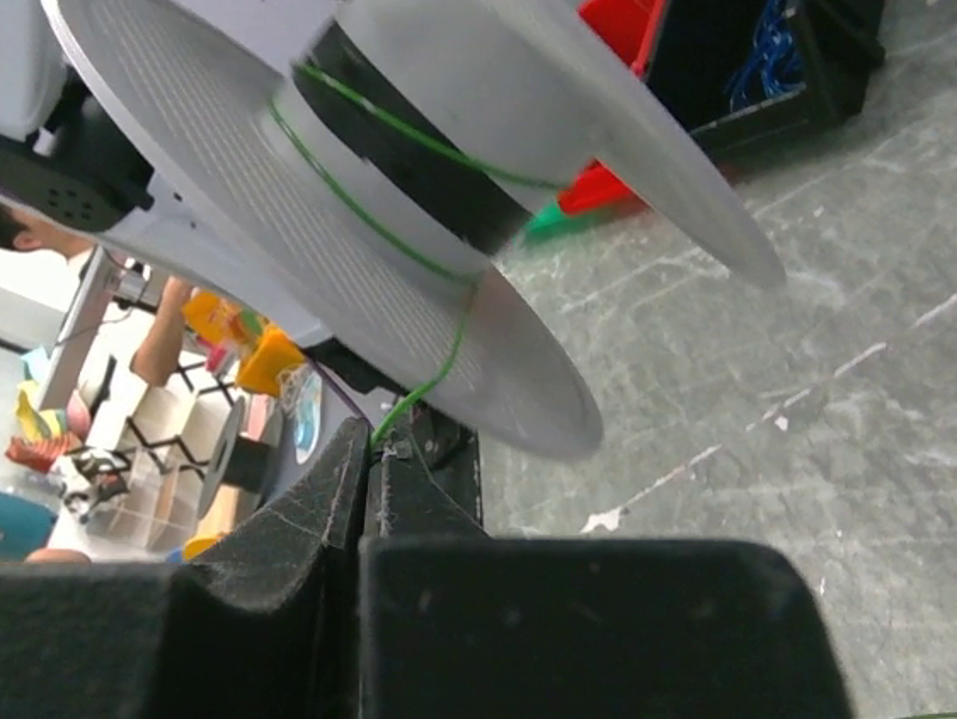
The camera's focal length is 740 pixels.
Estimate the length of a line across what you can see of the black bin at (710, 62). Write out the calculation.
Real size ~ 13.4 cm
Opposite edges: (654, 47), (882, 47)
Apparent size = 882 - 654 = 228 px
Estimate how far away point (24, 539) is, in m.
2.75
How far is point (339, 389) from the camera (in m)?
0.92
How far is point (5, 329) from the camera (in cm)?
343.8
